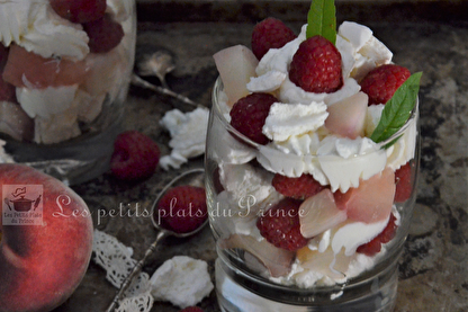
Next: the green mint sprig @ (397, 109) or the sliced peach piece @ (41, 70), which is closer to the camera?
A. the sliced peach piece B. the green mint sprig

B.

Can you measure the whole peach @ (12, 246) to the glass jar dessert @ (308, 196)?
A. 4.3 cm B. 7.5 cm C. 23.1 cm D. 13.2 cm

D.

Compared with the raspberry @ (316, 67), is the white meringue shard @ (181, 282) farther from the camera?
A. Yes B. No

A.

